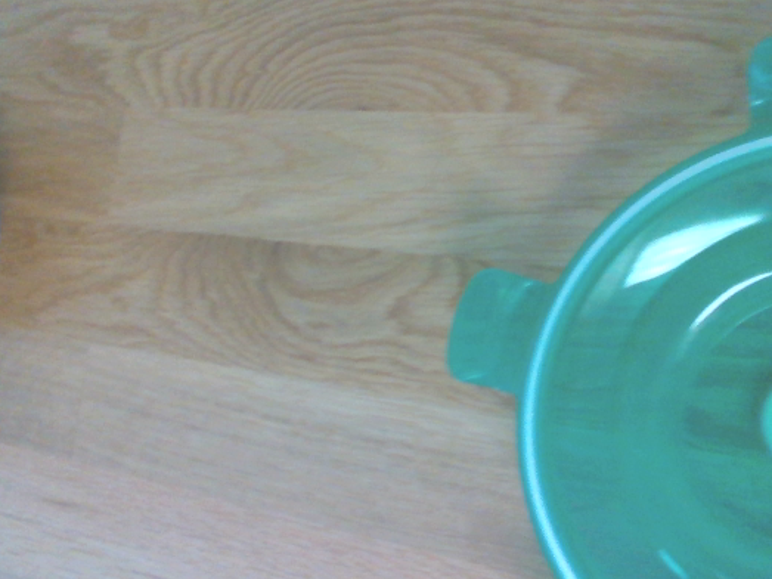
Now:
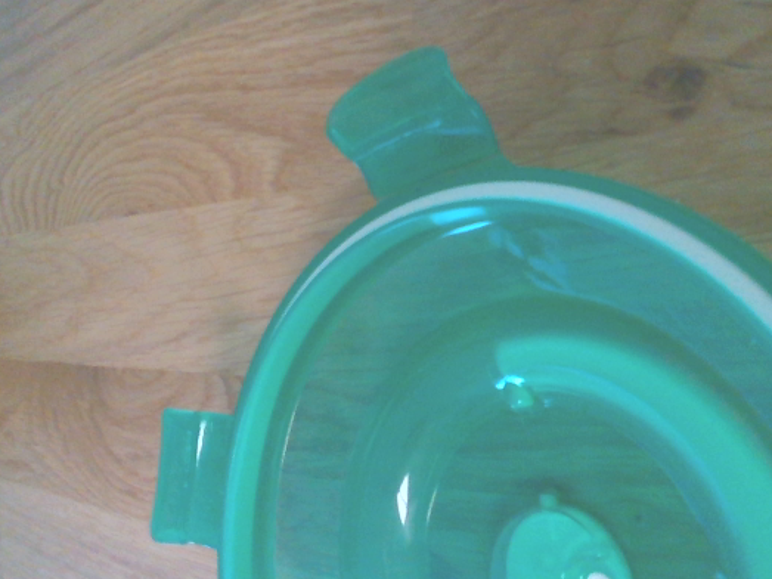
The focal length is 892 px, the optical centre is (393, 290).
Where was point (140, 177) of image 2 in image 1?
[382, 79]
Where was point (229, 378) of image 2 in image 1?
[467, 261]
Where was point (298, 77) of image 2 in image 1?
[609, 24]
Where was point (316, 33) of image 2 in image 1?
out of view
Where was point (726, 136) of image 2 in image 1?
out of view
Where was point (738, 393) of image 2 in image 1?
out of view
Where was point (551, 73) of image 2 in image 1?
out of view
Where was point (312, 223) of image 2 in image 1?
[600, 142]
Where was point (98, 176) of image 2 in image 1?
[319, 70]
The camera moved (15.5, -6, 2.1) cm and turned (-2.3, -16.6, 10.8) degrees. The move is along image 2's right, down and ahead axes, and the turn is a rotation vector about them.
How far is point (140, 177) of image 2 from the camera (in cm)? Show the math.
Match in image 1: (382, 79)
Lens distortion: small
Corrected for the turn = (382, 79) rotated by (2.3, 16.6, -10.8) degrees = (601, 14)
Disparity in x = 601 - 140 = 461 px
Pixels from centre = 601 - 393 = 208 px
Depth = (focal length · move right - pixels from centre · move ahead) / disparity = (892 · 15.5 - 208 · 2.1) / 461 = (13826 - 436.8) / 461 = 13389.2 / 461 = 29.0 cm
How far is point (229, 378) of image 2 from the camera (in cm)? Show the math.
Match in image 1: (467, 261)
Lens distortion: small
Corrected for the turn = (467, 261) rotated by (2.3, 16.6, -10.8) degrees = (729, 182)
Disparity in x = 729 - 229 = 500 px
Pixels from centre = 729 - 393 = 336 px
Depth = (focal length · move right - pixels from centre · move ahead) / disparity = (892 · 15.5 - 336 · 2.1) / 500 = (13826 - 705.6) / 500 = 13120.4 / 500 = 26.2 cm
